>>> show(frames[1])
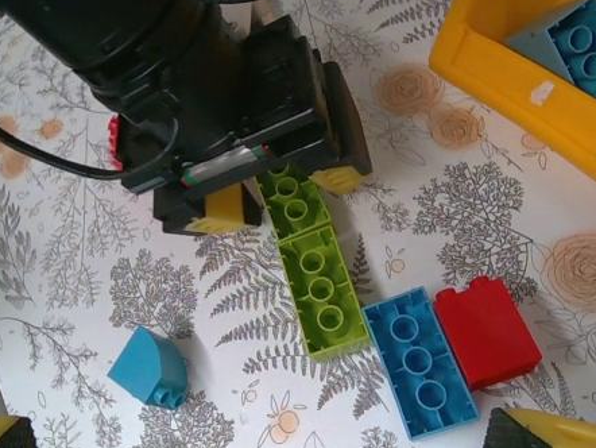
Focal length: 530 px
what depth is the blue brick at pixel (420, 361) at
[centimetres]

about 24.7 centimeters

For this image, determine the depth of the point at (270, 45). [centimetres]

about 22.7 centimeters

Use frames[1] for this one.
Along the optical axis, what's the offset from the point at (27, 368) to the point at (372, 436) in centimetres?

about -6.4 centimeters

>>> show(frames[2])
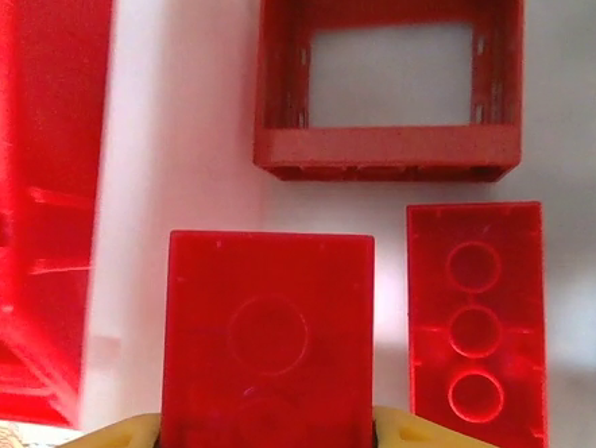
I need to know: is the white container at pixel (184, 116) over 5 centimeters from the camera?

yes

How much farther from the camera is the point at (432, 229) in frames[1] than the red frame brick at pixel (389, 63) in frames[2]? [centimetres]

12.8 centimeters

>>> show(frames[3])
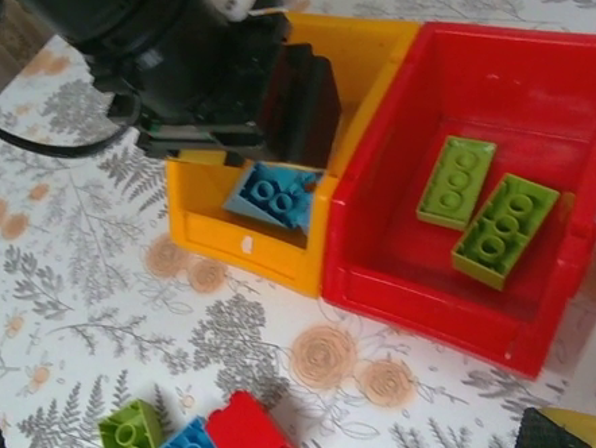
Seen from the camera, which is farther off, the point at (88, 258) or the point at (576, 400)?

the point at (88, 258)

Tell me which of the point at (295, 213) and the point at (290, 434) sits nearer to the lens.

the point at (290, 434)

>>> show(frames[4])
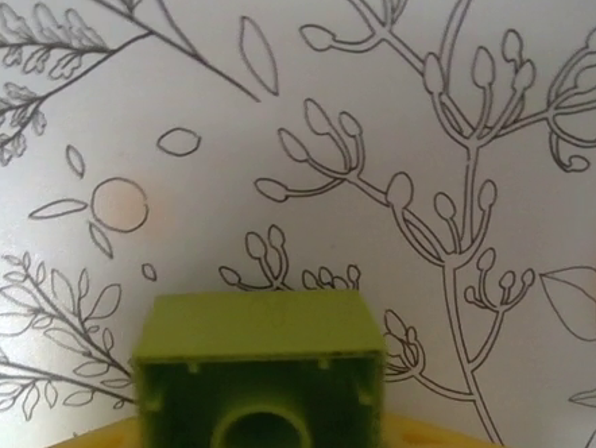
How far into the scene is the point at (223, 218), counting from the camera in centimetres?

about 8.2 centimeters

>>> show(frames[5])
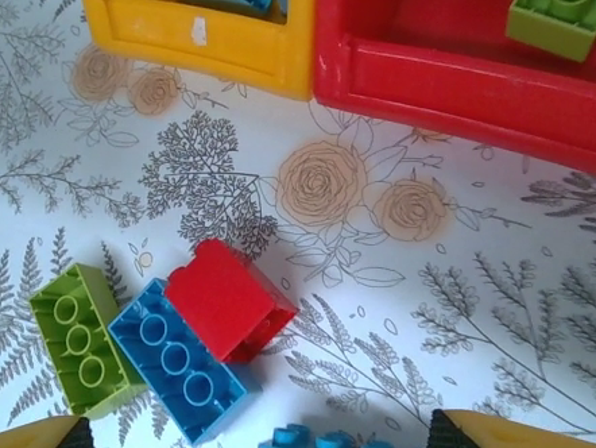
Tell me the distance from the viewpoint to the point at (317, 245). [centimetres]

about 22.9 centimeters

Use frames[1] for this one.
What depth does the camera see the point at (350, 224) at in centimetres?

about 30.5 centimeters

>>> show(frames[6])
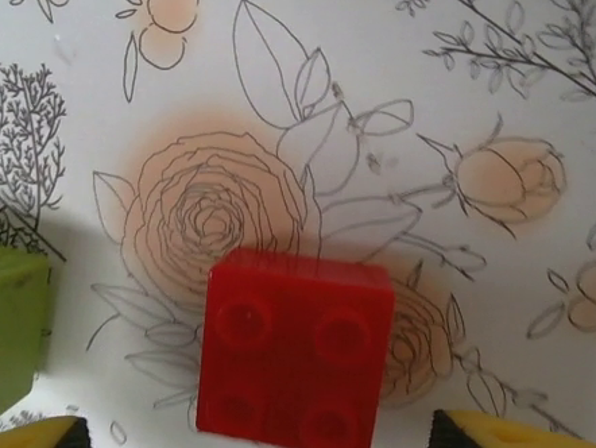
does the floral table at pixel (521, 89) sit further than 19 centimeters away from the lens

no

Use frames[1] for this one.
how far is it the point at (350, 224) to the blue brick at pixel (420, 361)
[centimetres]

about 9.0 centimeters

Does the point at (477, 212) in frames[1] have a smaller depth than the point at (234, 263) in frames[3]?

yes

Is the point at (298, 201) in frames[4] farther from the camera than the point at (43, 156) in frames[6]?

no

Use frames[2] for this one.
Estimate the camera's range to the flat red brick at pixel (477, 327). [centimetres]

about 13.4 centimeters

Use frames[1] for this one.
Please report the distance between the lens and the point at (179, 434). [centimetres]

about 27.7 centimeters

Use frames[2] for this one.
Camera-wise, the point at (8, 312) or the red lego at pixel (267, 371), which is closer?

the red lego at pixel (267, 371)

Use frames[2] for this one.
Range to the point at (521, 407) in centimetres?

about 13.1 centimeters

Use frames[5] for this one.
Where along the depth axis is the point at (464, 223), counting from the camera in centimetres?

about 21.5 centimeters

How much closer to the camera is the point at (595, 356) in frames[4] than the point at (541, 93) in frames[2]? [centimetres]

6.3 centimeters

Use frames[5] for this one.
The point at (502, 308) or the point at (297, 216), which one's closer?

the point at (502, 308)

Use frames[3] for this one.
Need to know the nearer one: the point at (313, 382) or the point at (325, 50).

the point at (313, 382)

